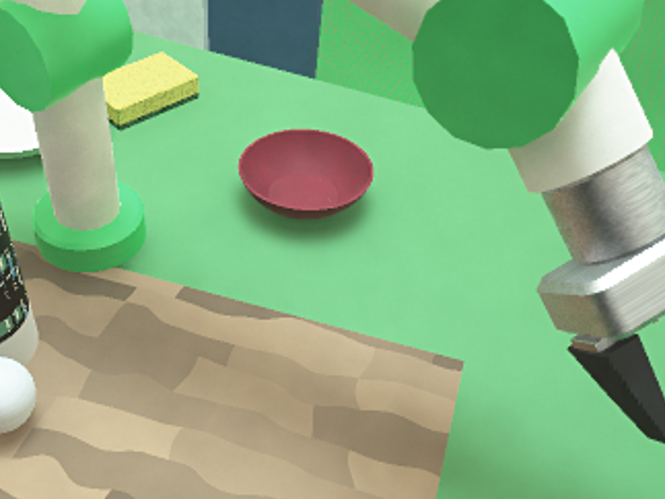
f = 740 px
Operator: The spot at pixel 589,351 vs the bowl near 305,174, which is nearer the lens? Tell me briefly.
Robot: I'd say the spot at pixel 589,351.
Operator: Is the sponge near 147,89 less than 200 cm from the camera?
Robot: yes
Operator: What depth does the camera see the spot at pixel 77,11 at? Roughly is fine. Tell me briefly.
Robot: It's about 52 cm away.
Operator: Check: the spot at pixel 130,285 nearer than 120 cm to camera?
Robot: yes
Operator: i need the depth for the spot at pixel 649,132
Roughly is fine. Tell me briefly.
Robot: Its depth is about 38 cm.
